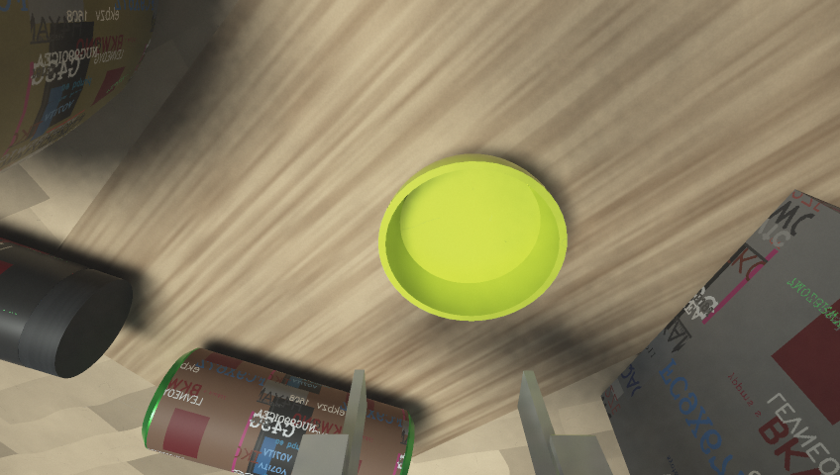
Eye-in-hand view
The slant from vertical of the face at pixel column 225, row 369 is 13°.
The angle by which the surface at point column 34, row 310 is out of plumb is 39°.
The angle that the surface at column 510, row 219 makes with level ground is 0°.
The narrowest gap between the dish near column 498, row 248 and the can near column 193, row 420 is 8.4cm.
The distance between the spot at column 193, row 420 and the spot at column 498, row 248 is 16.8cm.
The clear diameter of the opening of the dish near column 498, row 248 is 6.8cm.
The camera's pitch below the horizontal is 59°.
